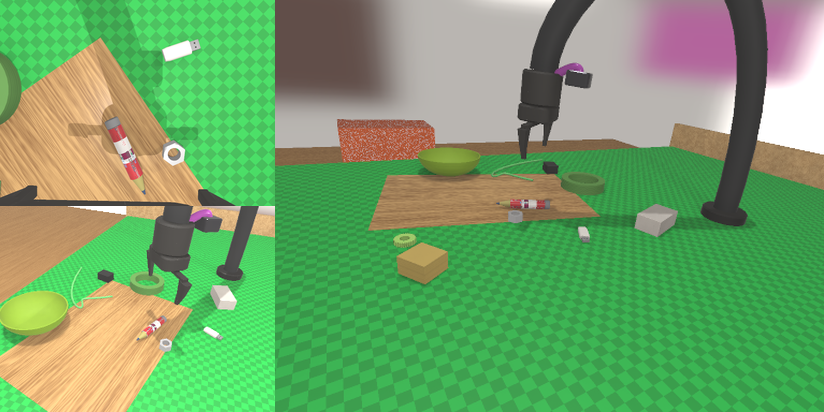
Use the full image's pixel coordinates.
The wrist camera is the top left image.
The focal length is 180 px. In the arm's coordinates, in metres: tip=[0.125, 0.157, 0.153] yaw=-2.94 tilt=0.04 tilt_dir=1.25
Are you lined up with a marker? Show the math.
Marker: pixel (125, 152)
Going straight down, the gripper lands at: (127, 147)
Error right in the image ≈ -0.001 m
Error up in the image ≈ -0.006 m
Image right, in the arm's axes = (cos(yaw), sin(yaw)) = (cos(-2.94), sin(-2.94)) = (-0.980, -0.200)
Image up, in the arm's axes = (-sin(yaw), cos(yaw)) = (0.200, -0.980)
Move = error right × image right + error up × image up = -0.001 × (-0.980, -0.200) + (-0.006) × (0.200, -0.980) = (0.000, 0.006) m
New position = tip + move = (0.125, 0.157) + (0.000, 0.006) = (0.125, 0.163) m
Length of the move = √(0.000² + 0.006²) = 0.006 m
Lined up (within 0.02 m)? 0.006 < 0.02, so yes
